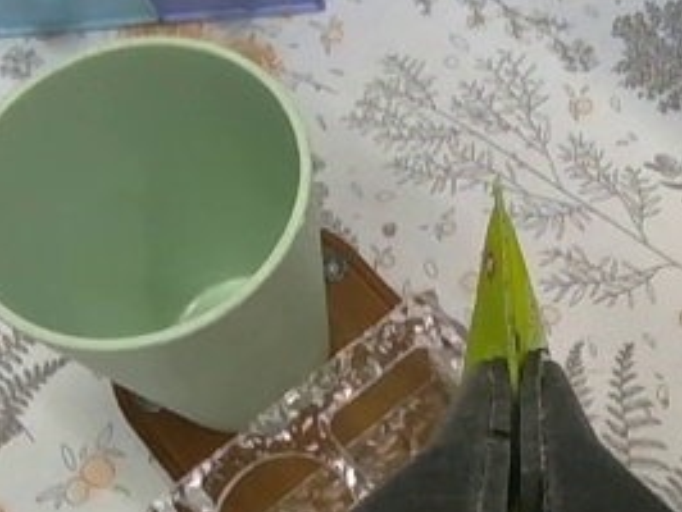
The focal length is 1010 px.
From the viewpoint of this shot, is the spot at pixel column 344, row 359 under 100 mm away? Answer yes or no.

No.

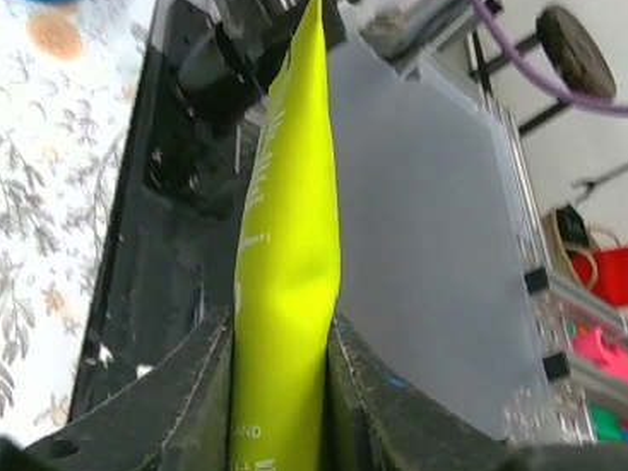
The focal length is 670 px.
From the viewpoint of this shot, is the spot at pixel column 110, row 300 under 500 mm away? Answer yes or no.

Yes.

